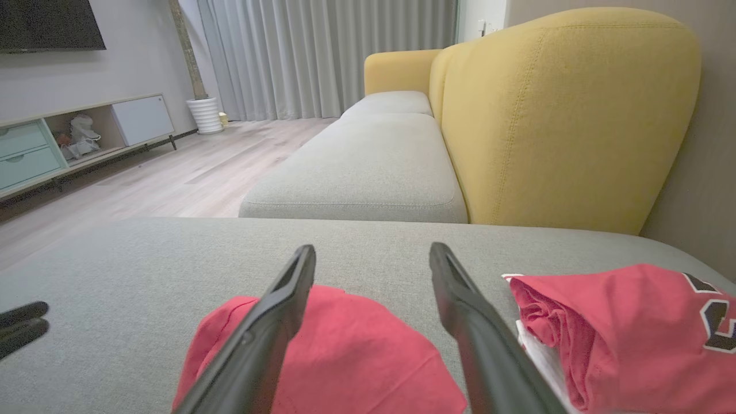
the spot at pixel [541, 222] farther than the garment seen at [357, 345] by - 381 mm.
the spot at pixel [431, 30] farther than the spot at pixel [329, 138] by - 2068 mm.
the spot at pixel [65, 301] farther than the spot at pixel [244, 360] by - 281 mm.
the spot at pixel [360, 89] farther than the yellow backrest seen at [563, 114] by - 3115 mm.
